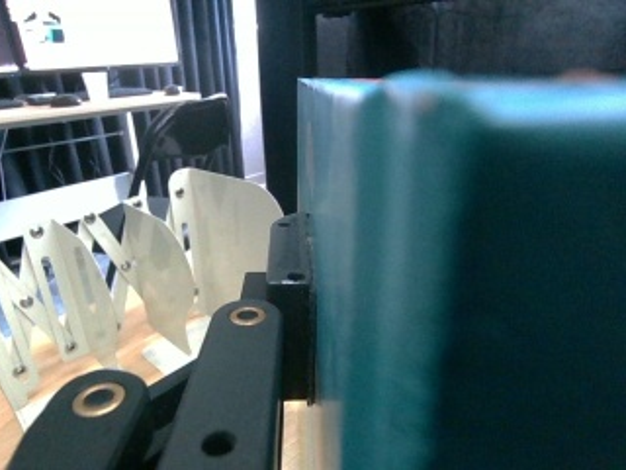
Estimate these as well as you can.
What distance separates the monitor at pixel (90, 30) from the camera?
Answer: 1.63 metres.
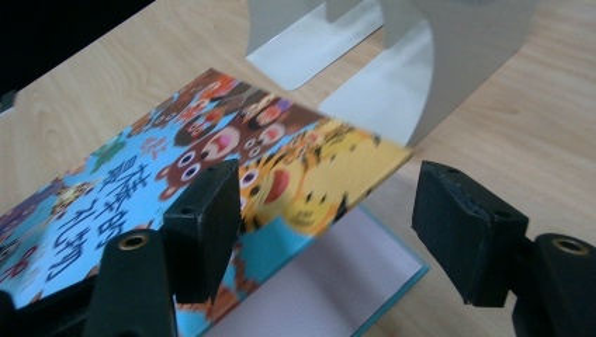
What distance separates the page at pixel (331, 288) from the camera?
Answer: 0.17 metres.
